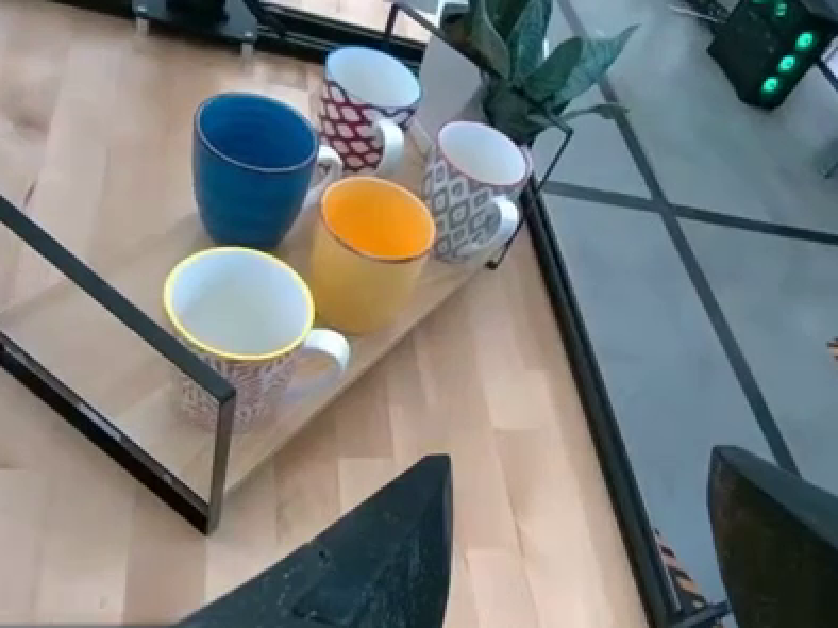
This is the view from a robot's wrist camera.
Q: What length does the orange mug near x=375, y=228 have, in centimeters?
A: ~12 centimeters
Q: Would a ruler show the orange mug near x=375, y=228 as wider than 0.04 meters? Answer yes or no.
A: yes
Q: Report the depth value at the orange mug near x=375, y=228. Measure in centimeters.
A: ~51 centimeters
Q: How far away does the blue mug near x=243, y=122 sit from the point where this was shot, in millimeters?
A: ~512 millimeters
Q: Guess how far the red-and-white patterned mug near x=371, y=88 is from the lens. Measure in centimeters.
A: ~57 centimeters
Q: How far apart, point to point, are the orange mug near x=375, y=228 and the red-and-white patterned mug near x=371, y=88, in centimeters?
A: ~14 centimeters
